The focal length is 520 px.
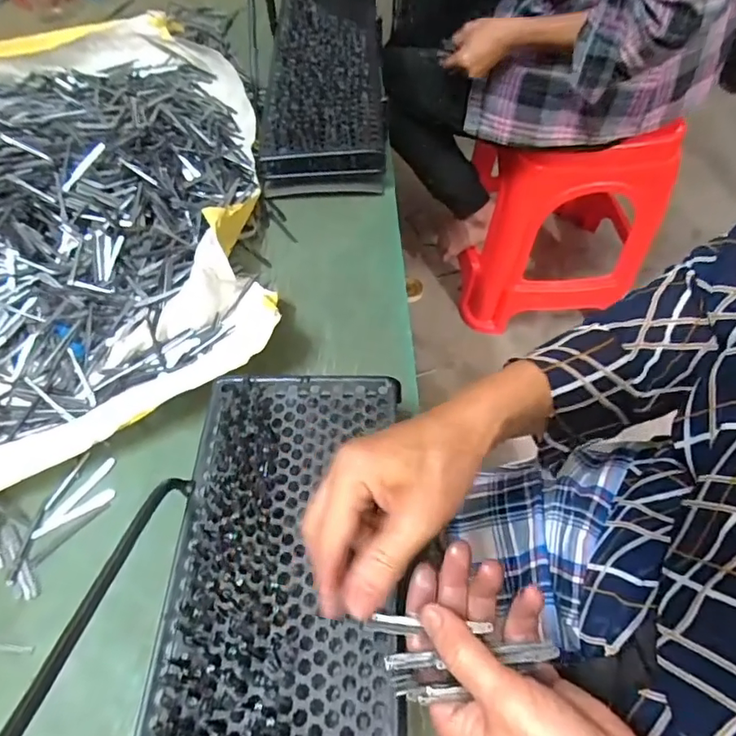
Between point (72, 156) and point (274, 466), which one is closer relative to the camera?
point (274, 466)

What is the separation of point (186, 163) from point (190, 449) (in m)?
0.360

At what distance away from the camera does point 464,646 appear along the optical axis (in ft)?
0.867

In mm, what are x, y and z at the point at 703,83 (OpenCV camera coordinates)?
(526, -448, 806)

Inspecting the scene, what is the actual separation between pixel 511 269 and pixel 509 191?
20.2cm

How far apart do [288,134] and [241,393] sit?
34.6 centimetres

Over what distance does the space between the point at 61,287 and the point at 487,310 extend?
938mm

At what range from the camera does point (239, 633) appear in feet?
1.036

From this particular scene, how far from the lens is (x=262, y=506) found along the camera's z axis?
35.8cm

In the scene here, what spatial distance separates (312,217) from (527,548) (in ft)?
1.370

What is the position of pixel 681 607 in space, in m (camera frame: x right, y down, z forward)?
(0.168, 0.127, 0.289)

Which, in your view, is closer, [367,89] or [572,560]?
[572,560]

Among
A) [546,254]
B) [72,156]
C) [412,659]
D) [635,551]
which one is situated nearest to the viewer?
[412,659]

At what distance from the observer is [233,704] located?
0.978 feet

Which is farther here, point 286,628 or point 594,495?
point 594,495

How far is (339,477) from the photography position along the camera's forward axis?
286mm

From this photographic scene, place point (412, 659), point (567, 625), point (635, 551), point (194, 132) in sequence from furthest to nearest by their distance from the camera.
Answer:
point (194, 132), point (567, 625), point (635, 551), point (412, 659)

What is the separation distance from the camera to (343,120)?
0.585 metres

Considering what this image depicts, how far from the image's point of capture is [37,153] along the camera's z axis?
573mm

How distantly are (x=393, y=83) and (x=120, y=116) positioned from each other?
1.471 feet

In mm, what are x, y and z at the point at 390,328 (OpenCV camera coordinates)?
(23, -41, 523)

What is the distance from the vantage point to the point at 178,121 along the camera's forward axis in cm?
64.8

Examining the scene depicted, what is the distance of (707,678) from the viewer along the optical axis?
0.264 meters
